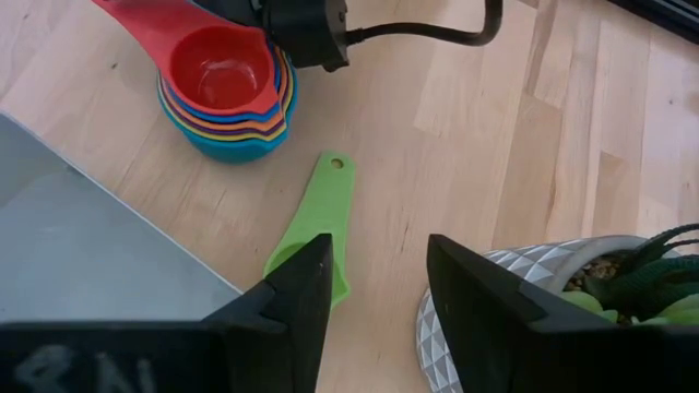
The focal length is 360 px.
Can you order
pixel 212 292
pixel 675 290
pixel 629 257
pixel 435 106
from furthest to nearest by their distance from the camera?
pixel 435 106, pixel 212 292, pixel 629 257, pixel 675 290

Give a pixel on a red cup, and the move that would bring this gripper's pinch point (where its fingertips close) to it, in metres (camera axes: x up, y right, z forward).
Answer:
(224, 68), offset (0.097, -0.087, 0.108)

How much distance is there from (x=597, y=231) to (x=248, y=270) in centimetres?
30.3

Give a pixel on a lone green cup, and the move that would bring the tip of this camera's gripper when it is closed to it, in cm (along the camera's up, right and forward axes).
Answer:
(326, 213), offset (0.6, -2.7, 14.4)

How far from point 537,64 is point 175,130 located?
0.337m

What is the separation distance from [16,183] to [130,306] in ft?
0.335

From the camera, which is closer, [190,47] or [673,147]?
[190,47]

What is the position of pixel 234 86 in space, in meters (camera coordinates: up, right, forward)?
(0.066, -0.070, 0.215)

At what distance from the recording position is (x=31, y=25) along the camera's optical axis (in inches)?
10.11

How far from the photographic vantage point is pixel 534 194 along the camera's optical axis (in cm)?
31.1

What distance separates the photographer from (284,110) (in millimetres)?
219

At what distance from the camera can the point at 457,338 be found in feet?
0.279

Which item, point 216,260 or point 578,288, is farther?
point 216,260

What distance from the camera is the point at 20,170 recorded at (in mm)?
211

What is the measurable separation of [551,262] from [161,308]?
0.229 m

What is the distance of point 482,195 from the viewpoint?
0.986ft

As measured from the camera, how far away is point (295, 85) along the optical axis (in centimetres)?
23.2

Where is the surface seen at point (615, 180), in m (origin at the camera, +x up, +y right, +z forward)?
(0.014, 0.253, 0.333)

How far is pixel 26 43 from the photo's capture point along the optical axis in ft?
0.831
